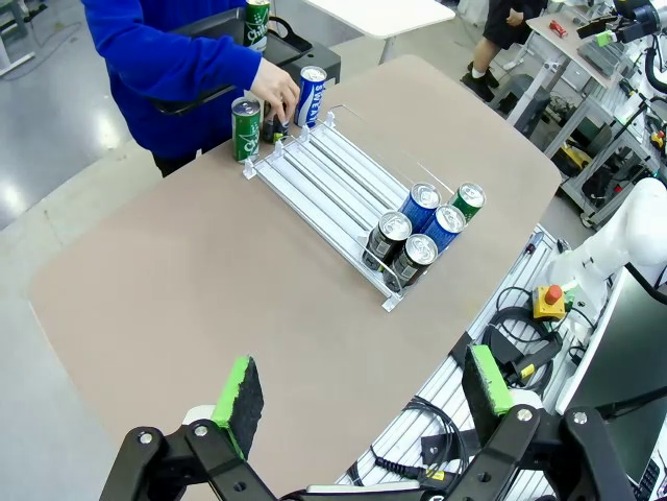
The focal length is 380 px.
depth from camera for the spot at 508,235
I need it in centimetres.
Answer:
Somewhere near 77.3 centimetres.
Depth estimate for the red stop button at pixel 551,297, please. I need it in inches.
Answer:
Looks like 30.9 inches.
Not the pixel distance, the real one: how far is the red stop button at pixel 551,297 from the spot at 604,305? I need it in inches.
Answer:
About 11.9 inches, straight-line.
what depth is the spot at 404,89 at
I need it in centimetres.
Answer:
Its depth is about 93.6 centimetres.
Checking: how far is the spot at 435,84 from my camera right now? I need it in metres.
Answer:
The camera is 0.982 metres from the spot at 435,84.
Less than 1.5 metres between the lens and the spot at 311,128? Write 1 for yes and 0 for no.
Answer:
1
